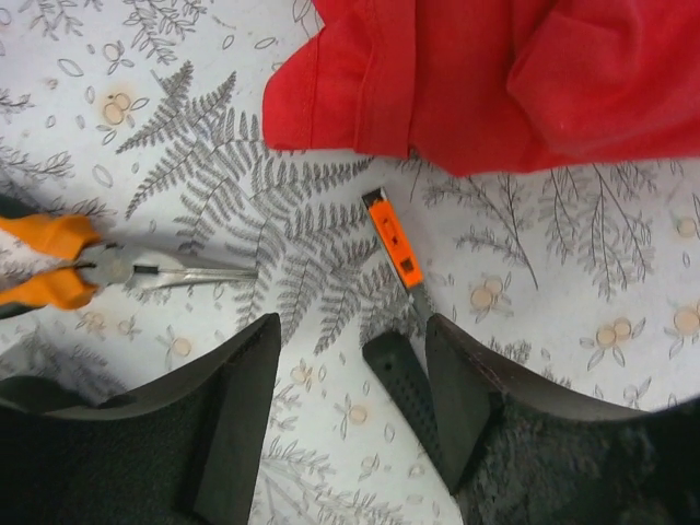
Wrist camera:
Need depth of the red cloth at column 547, row 77 from the camera.
About 12.8 cm
Estimate the distance between the camera and the point at column 130, row 252.
About 17.4 cm
How much is the distance from the loose screwdriver at column 394, row 246 to the red cloth at column 547, row 77?
About 8.3 cm
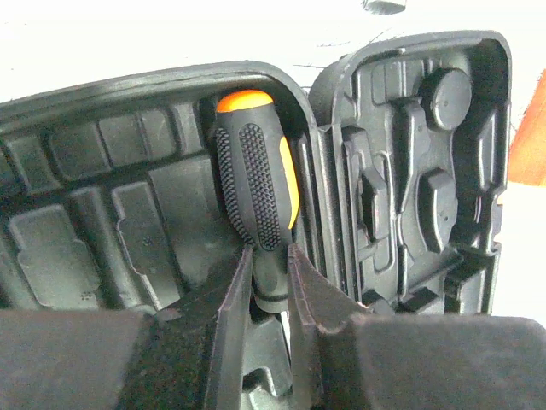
Need depth of the orange-and-black screwdriver at column 256, row 192 from the camera.
About 12.8 cm
Estimate the distance between the camera and the point at column 177, row 198.
About 12.6 cm
How much is the distance from the orange-and-black screwdriver at column 256, row 192 to the point at column 247, row 125?
About 2.5 cm
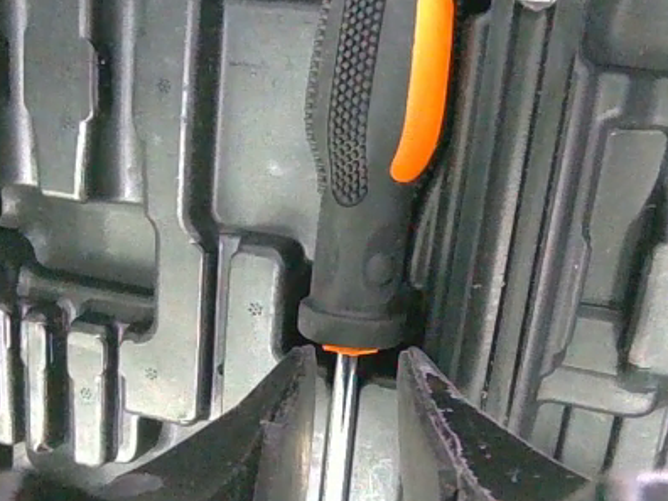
Need depth of the case at column 83, row 172 from the camera.
About 16.8 cm
Estimate the distance between the camera and the point at column 117, row 380.
About 18.2 cm
How much is the distance from the point at column 454, row 130 to the case at column 83, row 172?
About 9.3 cm
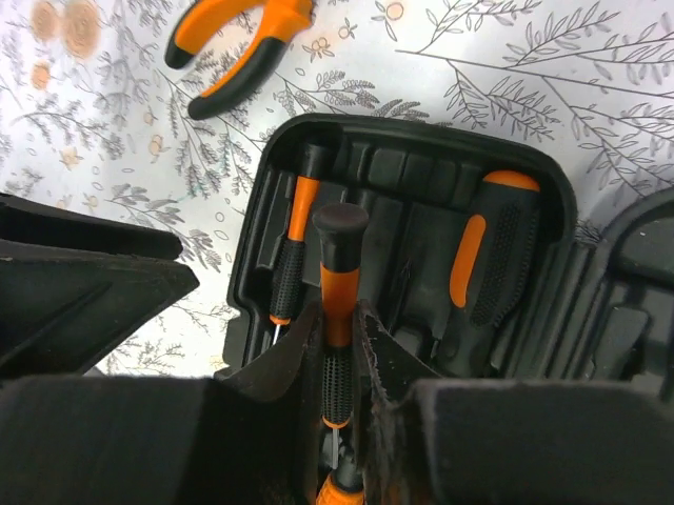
Need depth of the seated screwdriver at column 295, row 247 from the camera.
About 20.7 cm
Estimate the distance between the camera and the open case at column 421, row 174.
About 19.6 cm
How much is the distance from the seated screwdriver at column 295, row 247 to the point at column 152, row 262?
About 6.6 cm
